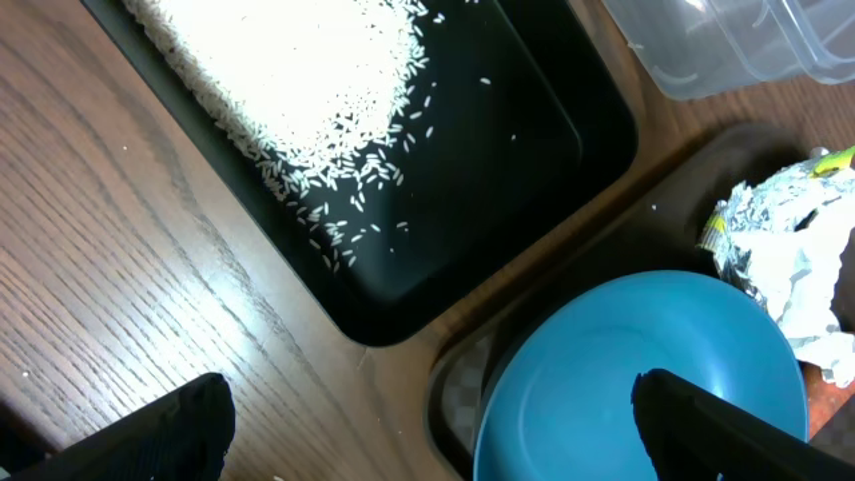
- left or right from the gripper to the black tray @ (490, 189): right
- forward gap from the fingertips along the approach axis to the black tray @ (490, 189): 17.2 cm
